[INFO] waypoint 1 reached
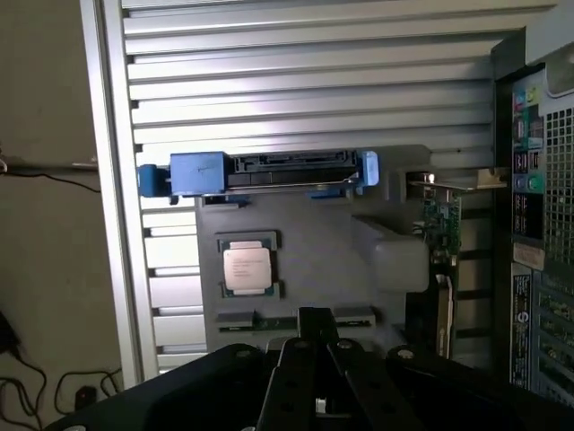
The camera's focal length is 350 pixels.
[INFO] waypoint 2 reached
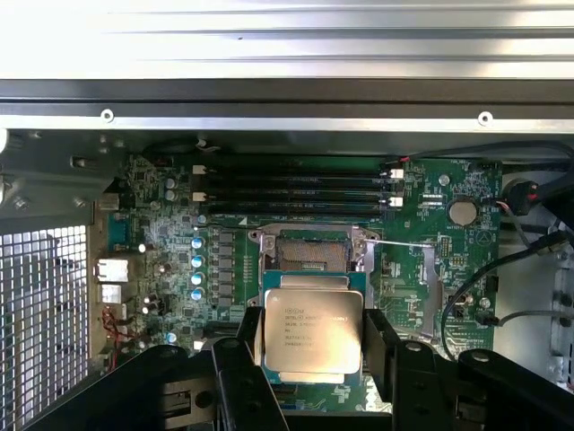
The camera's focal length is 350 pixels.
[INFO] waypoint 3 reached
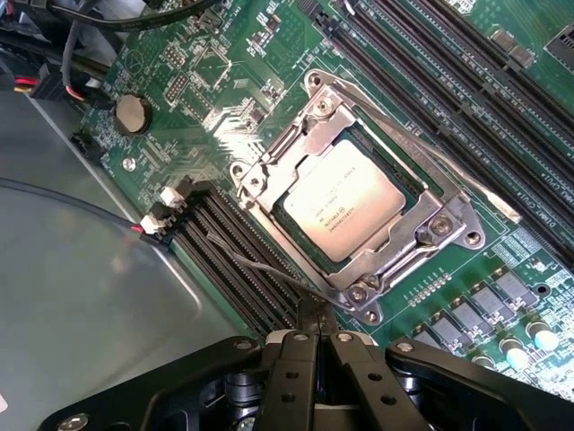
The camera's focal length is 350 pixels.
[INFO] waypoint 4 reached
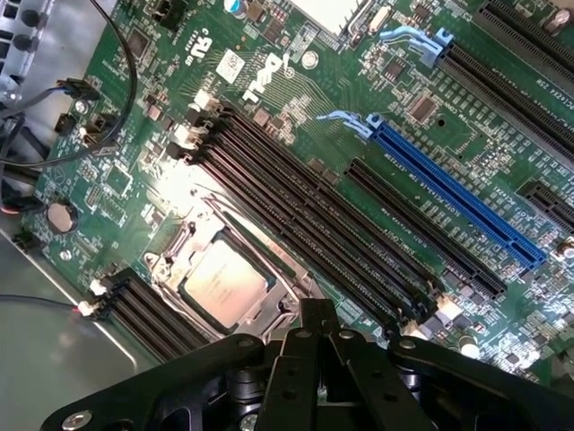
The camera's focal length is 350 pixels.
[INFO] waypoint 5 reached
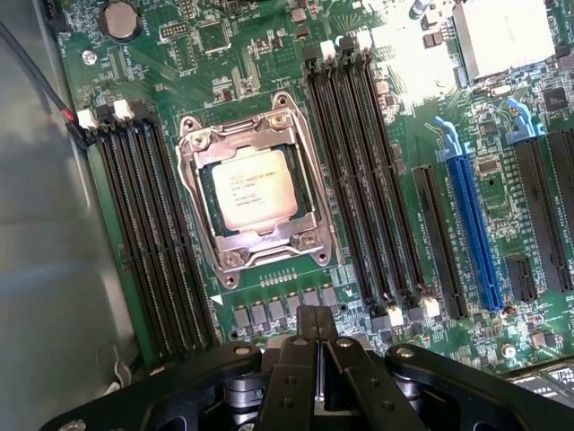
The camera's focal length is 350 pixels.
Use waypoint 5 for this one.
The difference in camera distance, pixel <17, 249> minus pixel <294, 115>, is -6 cm.
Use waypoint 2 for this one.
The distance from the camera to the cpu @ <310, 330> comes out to 14 cm.
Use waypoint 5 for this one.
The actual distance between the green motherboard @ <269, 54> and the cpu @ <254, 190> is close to 8 cm.
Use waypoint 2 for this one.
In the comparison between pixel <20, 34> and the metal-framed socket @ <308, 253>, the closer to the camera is pixel <20, 34>.
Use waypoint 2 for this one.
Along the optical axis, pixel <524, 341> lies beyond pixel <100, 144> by 7 cm.
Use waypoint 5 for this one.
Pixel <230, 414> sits 10 cm from the camera.
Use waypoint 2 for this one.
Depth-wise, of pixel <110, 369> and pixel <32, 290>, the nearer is pixel <32, 290>.
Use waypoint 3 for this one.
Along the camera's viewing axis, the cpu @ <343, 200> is 15 cm out.
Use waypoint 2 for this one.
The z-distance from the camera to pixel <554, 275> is 28 cm.
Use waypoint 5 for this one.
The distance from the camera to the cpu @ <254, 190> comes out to 20 cm.
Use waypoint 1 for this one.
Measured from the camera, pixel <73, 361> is 123 cm away.
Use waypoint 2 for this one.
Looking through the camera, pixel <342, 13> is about 12 cm away.
